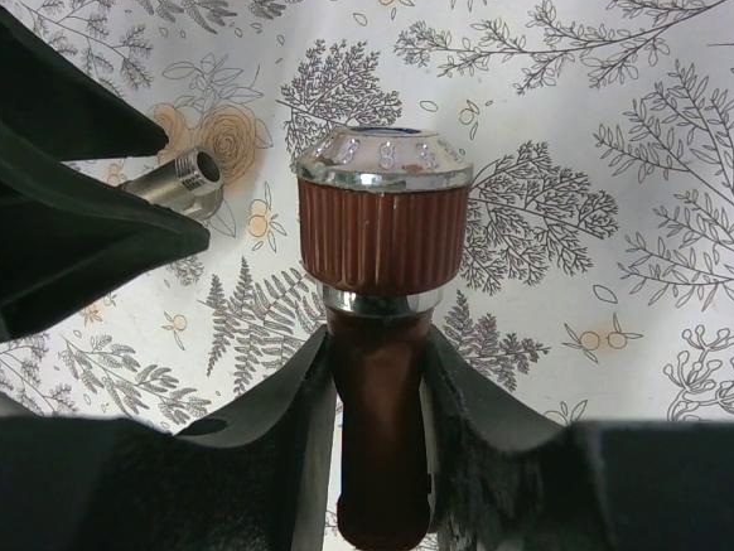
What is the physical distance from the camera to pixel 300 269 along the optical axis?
8.74 inches

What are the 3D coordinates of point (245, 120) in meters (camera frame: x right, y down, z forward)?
(-0.057, -0.073, 0.233)

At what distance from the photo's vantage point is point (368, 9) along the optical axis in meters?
0.21

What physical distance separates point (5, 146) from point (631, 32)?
7.65 inches

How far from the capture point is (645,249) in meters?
0.17

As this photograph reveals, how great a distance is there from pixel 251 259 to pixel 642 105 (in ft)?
0.56

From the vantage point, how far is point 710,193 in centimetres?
16.0

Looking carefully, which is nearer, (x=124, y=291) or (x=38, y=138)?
(x=38, y=138)

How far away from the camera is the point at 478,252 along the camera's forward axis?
0.19 metres

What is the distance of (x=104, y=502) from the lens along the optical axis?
0.03 meters

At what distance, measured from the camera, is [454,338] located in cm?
19.5

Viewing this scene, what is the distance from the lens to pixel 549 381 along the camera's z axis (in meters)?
0.18

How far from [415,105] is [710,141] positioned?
10.6 cm

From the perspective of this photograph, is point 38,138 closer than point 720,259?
No

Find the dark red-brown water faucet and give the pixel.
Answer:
[378, 220]

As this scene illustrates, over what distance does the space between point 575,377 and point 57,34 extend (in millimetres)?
326

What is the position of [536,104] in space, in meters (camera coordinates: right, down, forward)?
(0.063, -0.064, 0.182)
